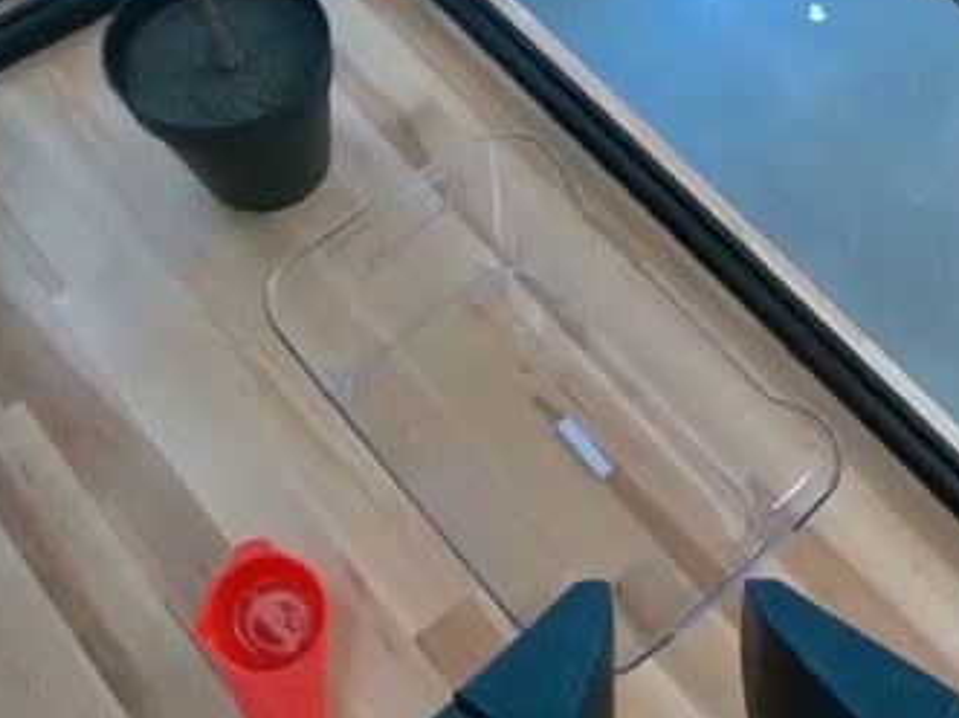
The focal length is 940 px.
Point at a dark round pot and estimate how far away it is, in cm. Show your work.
Location: (244, 120)
Edges: (111, 85), (328, 85)
Size in pixels = 328 - 111 = 217 px
True size ~ 11.9 cm
Distance = focal length * true size / size in pixels = 940 * 11.9 / 217 = 51.5 cm
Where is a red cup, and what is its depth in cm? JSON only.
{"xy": [265, 618], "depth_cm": 48.1}
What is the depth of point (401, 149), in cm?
60.5
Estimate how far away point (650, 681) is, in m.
0.491
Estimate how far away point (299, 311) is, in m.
0.558
